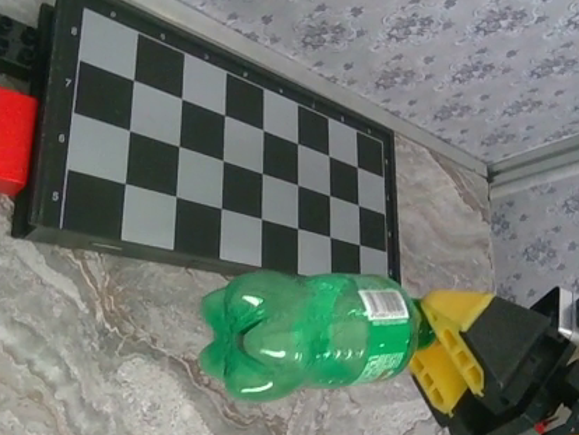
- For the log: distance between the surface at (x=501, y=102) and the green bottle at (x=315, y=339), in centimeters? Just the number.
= 55.2
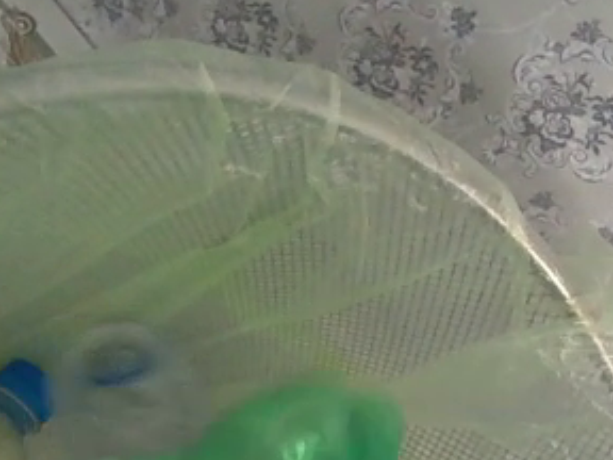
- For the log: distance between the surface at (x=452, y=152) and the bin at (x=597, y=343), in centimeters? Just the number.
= 6.8
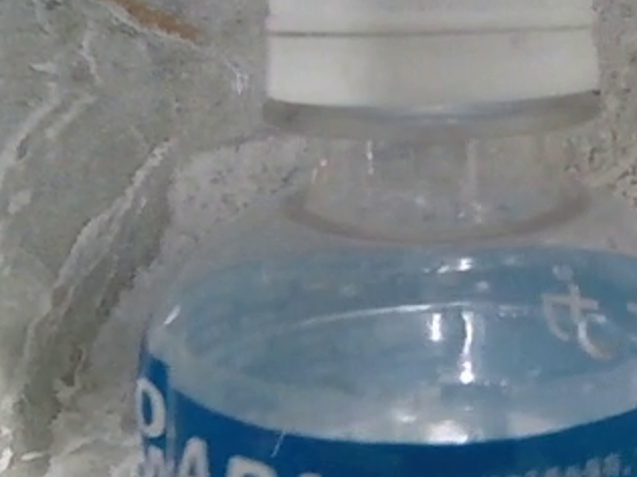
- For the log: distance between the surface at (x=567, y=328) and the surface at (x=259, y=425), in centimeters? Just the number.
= 3.0
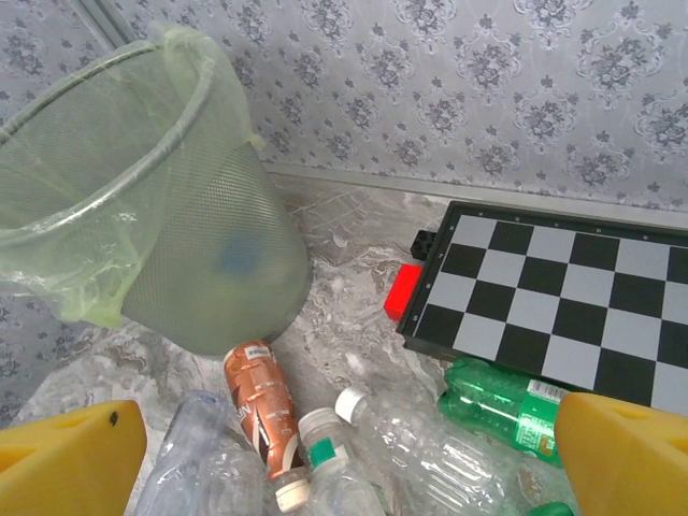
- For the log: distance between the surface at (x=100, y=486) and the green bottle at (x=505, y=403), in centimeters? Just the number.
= 32.5
